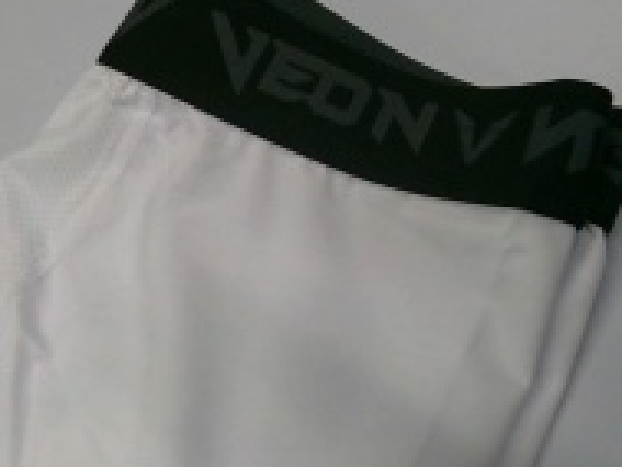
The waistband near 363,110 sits 20 centimetres from the camera.
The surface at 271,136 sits 20 centimetres from the camera.
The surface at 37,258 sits 22 centimetres from the camera.
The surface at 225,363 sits 19 centimetres from the camera.
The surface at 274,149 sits 21 centimetres from the camera.
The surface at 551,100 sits 18 centimetres from the camera.
